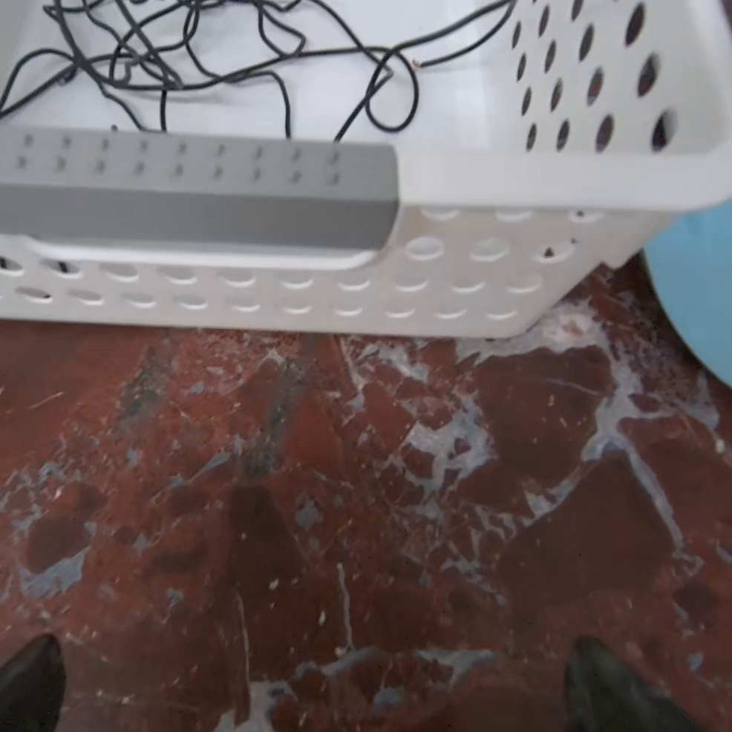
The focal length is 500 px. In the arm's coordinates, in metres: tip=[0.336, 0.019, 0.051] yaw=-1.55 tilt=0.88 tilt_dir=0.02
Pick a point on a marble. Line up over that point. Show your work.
Marble: pixel (314, 538)
Where the gripper would land: (301, 644)
Error right in the picture ≈ 0.004 m
Error up in the picture ≈ 0.025 m
Picture right, in the arm's axes = (cos(yaw), sin(yaw)) = (cos(-1.55), sin(-1.55)) = (0.021, -1.000)
Picture up, in the arm's axes = (-sin(yaw), cos(yaw)) = (1.000, 0.021)
Move = error right × picture right + error up × picture up = 0.004 × (0.021, -1.000) + 0.025 × (1.000, 0.021) = (0.025, -0.003) m
New position = tip + move = (0.336, 0.019) + (0.025, -0.003) = (0.361, 0.016) m
Length of the move = √(0.025² + (-0.003)²) = 0.025 m
Lined up to begin with (within 0.02 m)? 0.025 ≥ 0.02, so no
